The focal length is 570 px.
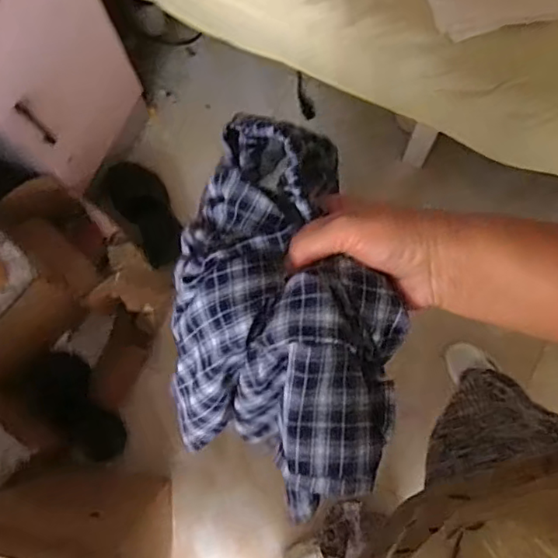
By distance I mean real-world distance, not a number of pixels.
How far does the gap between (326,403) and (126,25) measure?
1300 millimetres

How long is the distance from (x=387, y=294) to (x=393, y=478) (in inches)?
41.32

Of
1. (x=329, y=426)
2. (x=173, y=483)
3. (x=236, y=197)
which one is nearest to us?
(x=329, y=426)

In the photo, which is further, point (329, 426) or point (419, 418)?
point (419, 418)

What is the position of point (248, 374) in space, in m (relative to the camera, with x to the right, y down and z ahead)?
(-0.020, 0.062, 0.363)

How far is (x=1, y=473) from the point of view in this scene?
96.3 centimetres

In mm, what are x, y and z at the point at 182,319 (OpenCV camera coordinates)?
(-62, 26, 364)

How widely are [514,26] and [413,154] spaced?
1.685 feet

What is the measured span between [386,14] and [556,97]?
311 mm

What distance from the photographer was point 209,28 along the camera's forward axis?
1.132 m

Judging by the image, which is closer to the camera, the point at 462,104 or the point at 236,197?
the point at 236,197

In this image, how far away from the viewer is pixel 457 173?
1396 mm

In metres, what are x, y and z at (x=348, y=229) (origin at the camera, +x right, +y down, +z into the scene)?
(0.041, -0.029, 0.330)

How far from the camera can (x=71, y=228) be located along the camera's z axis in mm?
1181

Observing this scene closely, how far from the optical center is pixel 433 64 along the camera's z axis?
94.9cm

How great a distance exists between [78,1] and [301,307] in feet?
2.784

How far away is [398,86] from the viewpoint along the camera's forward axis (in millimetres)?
1011

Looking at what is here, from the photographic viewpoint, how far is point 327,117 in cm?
145.2

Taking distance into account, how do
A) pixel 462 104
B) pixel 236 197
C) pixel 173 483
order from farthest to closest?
pixel 173 483 > pixel 462 104 > pixel 236 197

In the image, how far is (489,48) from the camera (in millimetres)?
907

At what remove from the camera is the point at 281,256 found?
0.350 metres

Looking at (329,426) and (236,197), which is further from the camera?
(236,197)

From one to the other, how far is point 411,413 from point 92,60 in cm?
97.7
